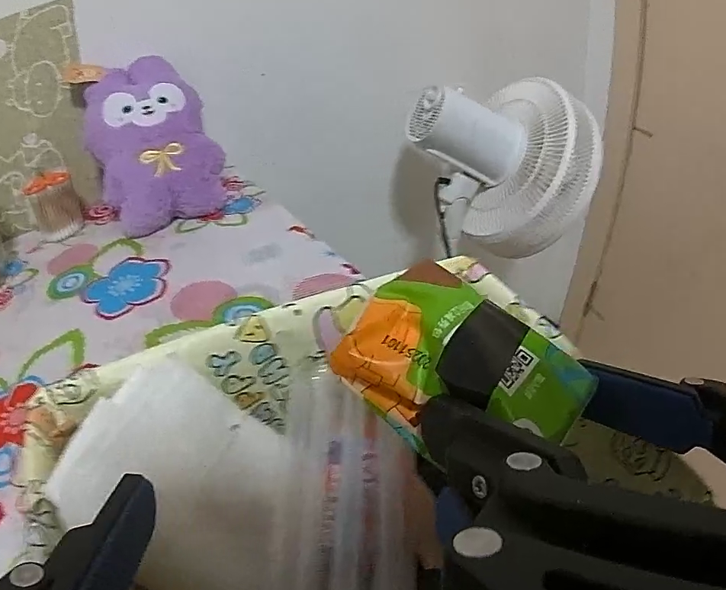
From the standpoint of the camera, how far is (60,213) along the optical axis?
1.461 ft

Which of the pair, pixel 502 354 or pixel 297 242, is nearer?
pixel 502 354

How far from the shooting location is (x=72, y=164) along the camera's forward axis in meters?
0.49

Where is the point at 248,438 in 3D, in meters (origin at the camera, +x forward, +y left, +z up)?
(0.142, 0.036, -0.046)

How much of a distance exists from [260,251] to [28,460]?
313 millimetres

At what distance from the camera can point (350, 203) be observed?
30.39 inches

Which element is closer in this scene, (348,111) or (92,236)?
(92,236)

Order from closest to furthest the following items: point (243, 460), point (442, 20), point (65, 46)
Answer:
1. point (243, 460)
2. point (65, 46)
3. point (442, 20)

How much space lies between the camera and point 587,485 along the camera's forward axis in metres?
0.07

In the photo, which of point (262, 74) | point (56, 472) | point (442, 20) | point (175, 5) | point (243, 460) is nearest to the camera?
point (56, 472)

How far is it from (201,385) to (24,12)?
1.770ft

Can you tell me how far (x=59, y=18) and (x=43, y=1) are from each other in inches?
1.32

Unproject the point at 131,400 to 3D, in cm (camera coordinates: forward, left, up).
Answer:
(12.9, 7.1, -3.2)

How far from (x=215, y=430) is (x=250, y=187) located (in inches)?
17.52

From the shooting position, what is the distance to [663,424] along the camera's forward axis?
113mm

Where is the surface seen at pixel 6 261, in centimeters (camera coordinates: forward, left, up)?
(39.6, 37.4, 4.9)

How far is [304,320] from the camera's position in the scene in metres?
0.18

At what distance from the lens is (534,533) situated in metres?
0.07

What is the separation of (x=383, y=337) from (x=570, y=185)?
534 millimetres

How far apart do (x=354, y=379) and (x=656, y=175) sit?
1.06 meters

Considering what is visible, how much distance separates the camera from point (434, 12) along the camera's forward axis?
665 millimetres

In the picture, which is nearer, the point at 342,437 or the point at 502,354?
the point at 502,354

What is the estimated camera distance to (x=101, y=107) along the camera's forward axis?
1.402 feet
